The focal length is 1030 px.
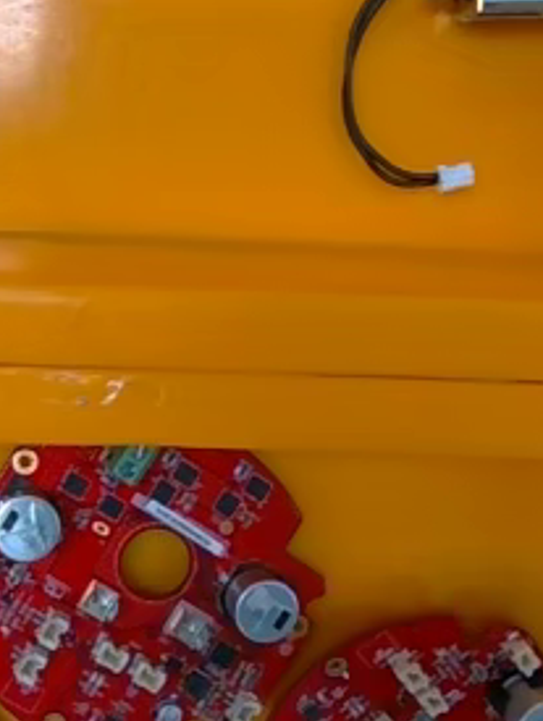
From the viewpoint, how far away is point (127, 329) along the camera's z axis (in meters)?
0.192

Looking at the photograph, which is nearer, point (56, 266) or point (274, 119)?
point (56, 266)

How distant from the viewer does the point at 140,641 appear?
10.19 inches

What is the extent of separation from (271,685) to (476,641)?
0.056m

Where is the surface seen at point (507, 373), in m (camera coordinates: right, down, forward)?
(0.045, 0.003, 0.205)

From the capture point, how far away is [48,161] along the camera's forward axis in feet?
0.812

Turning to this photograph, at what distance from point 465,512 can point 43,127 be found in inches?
5.72

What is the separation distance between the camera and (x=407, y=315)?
200 mm

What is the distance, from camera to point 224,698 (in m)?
0.264

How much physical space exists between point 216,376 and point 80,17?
9.9 centimetres

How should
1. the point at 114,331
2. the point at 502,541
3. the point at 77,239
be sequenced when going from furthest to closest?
the point at 502,541 → the point at 77,239 → the point at 114,331

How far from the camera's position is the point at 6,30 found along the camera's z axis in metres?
0.242

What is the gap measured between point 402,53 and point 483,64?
2.0 centimetres

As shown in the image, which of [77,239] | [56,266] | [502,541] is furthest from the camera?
[502,541]

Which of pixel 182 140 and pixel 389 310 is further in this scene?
pixel 182 140

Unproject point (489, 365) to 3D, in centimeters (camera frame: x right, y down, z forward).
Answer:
(4.1, 0.2, 20.4)

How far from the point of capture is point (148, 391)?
7.67 inches

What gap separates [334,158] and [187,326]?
0.268ft

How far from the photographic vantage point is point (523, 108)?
26.3 centimetres

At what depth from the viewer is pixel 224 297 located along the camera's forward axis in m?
0.195

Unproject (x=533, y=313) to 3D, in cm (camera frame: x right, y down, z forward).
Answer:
(4.9, -0.8, 20.4)

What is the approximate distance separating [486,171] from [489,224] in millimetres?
12

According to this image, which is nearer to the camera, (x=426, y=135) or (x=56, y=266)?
(x=56, y=266)
